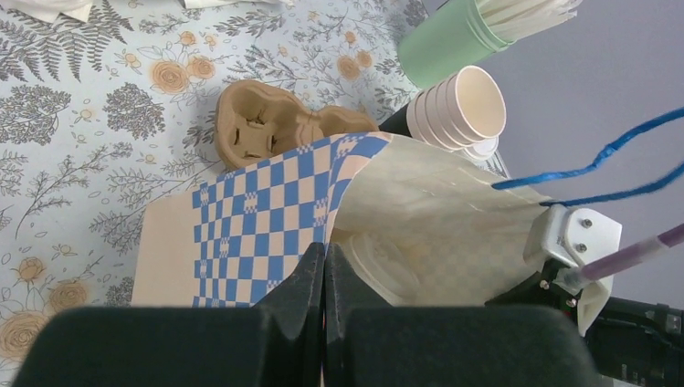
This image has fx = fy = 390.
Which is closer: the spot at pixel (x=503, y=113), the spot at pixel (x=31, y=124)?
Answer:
The spot at pixel (x=31, y=124)
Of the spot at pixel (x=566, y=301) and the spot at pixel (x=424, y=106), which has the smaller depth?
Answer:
The spot at pixel (x=566, y=301)
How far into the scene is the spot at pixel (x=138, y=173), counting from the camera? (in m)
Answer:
0.401 m
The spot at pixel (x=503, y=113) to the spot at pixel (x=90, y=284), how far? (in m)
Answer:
0.482 m
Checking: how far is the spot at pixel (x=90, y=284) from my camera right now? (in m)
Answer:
0.357 m
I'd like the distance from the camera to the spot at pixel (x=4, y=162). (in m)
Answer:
0.342 m
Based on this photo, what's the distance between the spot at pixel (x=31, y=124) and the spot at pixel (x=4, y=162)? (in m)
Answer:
0.042 m
